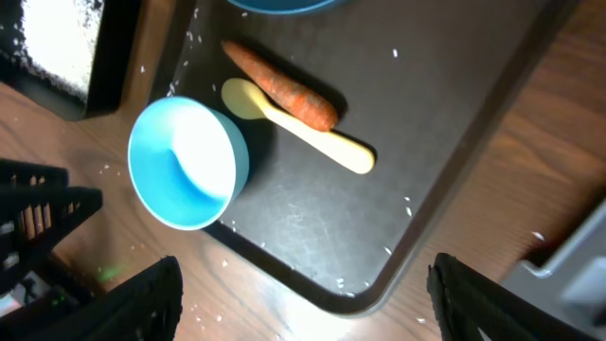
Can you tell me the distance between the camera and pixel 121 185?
369mm

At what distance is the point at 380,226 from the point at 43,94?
1.392 feet

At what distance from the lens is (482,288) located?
69mm

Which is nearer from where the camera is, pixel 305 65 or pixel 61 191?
pixel 61 191

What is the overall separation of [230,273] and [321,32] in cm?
25.7

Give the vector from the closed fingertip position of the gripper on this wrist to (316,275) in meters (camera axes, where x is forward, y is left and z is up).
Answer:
(0.199, -0.017, -0.067)

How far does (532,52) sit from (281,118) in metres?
0.193

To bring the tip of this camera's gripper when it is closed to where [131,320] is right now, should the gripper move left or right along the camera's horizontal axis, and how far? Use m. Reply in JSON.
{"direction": "left", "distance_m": 0.039}

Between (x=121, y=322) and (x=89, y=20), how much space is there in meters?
0.398

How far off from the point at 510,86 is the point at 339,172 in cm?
14.2

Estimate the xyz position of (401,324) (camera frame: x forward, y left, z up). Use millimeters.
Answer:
(275, -92, -140)

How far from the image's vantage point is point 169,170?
31.9cm

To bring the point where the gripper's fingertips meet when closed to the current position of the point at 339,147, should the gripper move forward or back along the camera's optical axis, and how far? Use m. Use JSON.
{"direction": "forward", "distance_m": 0.165}

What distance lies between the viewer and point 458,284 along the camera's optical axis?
0.074 meters

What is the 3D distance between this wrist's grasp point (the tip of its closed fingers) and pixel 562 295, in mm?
182

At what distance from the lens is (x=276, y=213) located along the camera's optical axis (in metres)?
0.298

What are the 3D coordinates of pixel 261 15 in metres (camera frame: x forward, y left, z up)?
(0.275, 0.034, 0.138)

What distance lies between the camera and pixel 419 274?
26.3 centimetres

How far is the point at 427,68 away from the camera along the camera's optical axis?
0.772 ft

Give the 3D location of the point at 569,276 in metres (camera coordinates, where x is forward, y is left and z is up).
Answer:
(0.183, -0.162, -0.064)

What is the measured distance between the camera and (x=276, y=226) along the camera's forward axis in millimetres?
301

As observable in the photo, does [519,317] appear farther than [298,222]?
No

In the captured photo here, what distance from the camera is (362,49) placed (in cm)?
25.0

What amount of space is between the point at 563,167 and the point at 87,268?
53.7 cm

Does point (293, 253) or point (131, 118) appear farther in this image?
point (131, 118)

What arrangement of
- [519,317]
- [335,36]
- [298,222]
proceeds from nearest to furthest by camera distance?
[519,317], [335,36], [298,222]

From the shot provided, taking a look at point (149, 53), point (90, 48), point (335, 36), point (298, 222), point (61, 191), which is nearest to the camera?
point (61, 191)
